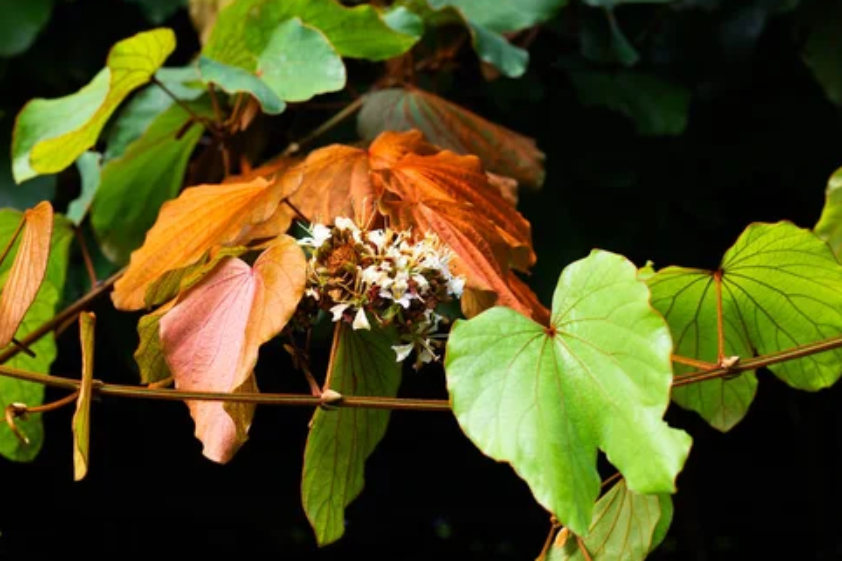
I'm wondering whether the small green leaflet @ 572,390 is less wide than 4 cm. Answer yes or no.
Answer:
no
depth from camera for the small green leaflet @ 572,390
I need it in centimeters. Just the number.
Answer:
64.9
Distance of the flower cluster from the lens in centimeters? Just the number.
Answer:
68.0
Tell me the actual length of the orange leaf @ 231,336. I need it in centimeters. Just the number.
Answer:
9.6
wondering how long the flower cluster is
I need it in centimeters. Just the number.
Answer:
6.8
